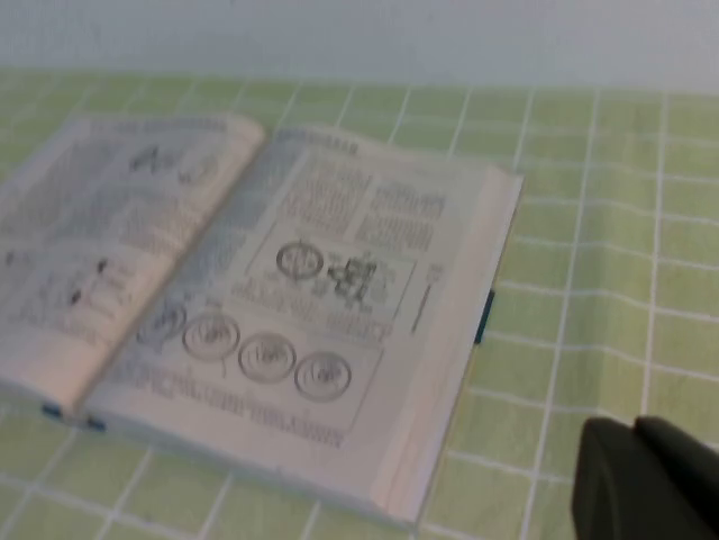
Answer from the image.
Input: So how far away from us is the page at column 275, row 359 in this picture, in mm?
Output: About 389 mm
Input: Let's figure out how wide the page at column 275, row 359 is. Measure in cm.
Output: About 16.1 cm
